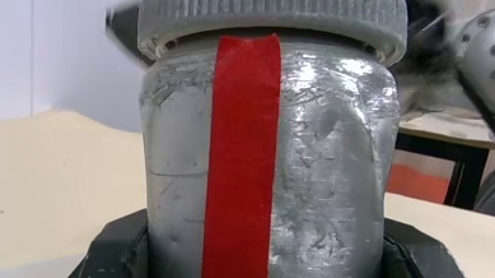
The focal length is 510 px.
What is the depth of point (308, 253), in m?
0.07
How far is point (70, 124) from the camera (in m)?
0.80
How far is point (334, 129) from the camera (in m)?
0.07
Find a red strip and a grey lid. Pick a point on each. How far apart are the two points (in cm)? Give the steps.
Red strip: pixel (248, 63), depth ≈ 7.1 cm
Grey lid: pixel (350, 3), depth ≈ 7.4 cm
Gap in the image plane ≈ 1.8 cm
Depth gap = 7.4 − 7.1 = 0.3 cm
Straight-line distance = √(gap in the image plane² + depth gap²) = √(1.8² + 0.3²) = 1.8 cm
